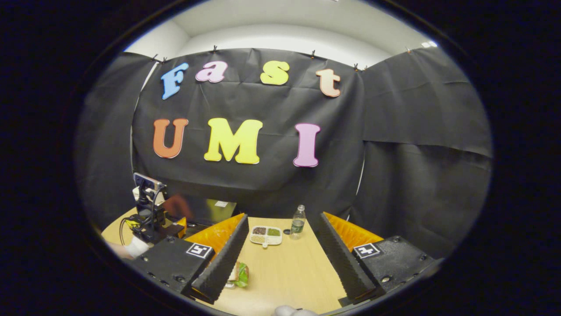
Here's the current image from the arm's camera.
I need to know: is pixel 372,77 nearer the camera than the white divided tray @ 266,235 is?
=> No
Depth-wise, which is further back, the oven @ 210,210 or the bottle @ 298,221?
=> The bottle
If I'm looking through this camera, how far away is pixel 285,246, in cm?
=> About 54.4 centimeters
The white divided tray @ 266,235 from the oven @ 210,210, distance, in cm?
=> About 30.6 centimeters
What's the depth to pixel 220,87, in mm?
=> About 755 millimeters
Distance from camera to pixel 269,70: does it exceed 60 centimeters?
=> Yes
